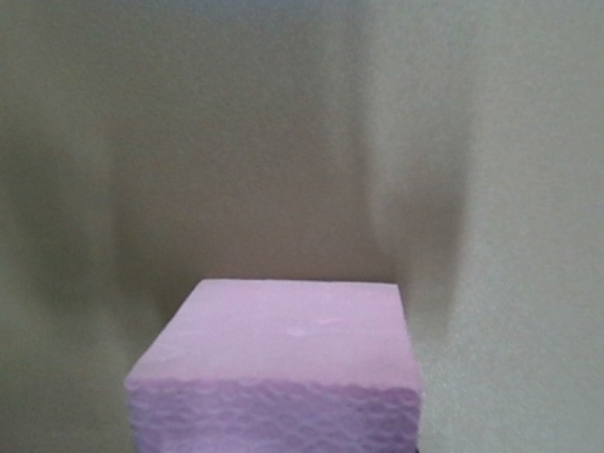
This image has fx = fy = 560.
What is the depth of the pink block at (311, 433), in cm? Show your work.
Physical size ≈ 5.7 cm
Edge pixels: (135, 433), (415, 433)
Size in the image = 415 - 135 = 280 px
Depth = focal length · physical size / size in the image = 560 · 5.7 / 280 = 11.4 cm
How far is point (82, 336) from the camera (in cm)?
17.5
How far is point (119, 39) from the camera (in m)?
0.150
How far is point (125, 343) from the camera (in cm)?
17.6
